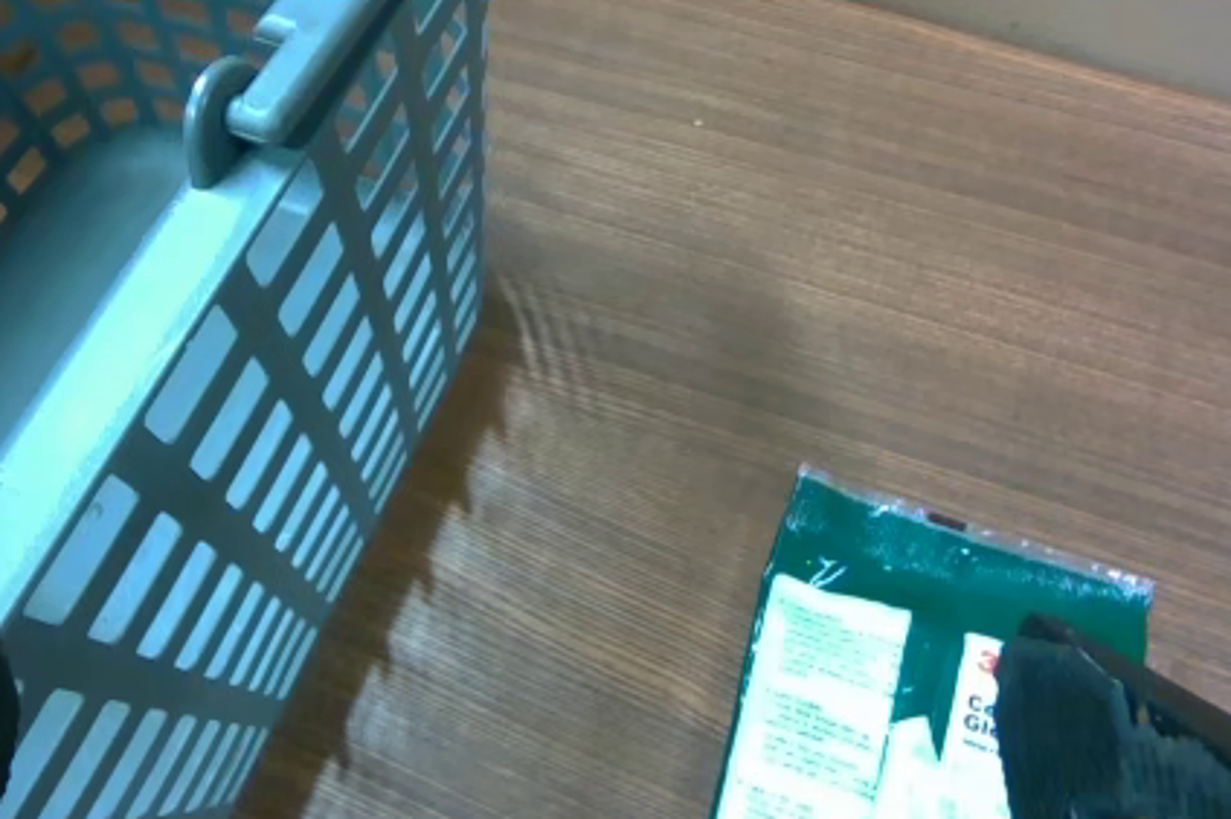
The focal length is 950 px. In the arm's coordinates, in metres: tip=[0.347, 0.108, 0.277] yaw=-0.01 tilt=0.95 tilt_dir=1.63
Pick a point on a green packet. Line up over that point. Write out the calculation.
Green packet: at (901, 591)
Where the gripper would land: (578, 801)
Gap right in the picture ≈ 0.125 m
Gap up in the picture ≈ 0.072 m
Picture right, in the arm's axes = (cos(yaw), sin(yaw)) = (cos(-0.01), sin(-0.01)) = (1.000, -0.010)
Picture up, in the arm's axes = (-sin(yaw), cos(yaw)) = (0.010, 1.000)
Move = gap right × picture right + gap up × picture up = 0.125 × (1.000, -0.010) + 0.072 × (0.010, 1.000) = (0.126, 0.071) m
Goal = tip + move = (0.347, 0.108) + (0.126, 0.071) = (0.473, 0.179) m
Distance to move = √(0.126² + 0.071²) = 0.145 m
Lined up before moving (within 0.02 m)? 0.145 ≥ 0.02, so no
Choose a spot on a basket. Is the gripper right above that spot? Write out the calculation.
Basket: at (30, 291)
Where the gripper would land: (578, 801)
Gap right in the picture ≈ -0.248 m
Gap up in the picture ≈ 0.212 m
Picture right, in the arm's axes = (cos(yaw), sin(yaw)) = (cos(-0.01), sin(-0.01)) = (1.000, -0.010)
Picture up, in the arm's axes = (-sin(yaw), cos(yaw)) = (0.010, 1.000)
Move = gap right × picture right + gap up × picture up = -0.248 × (1.000, -0.010) + 0.212 × (0.010, 1.000) = (-0.246, 0.214) m
Goal = tip + move = (0.347, 0.108) + (-0.246, 0.214) = (0.101, 0.322) m
Distance to move = √((-0.246)² + 0.214²) = 0.326 m
Lined up (within 0.02 m)? 0.326 ≥ 0.02, so no
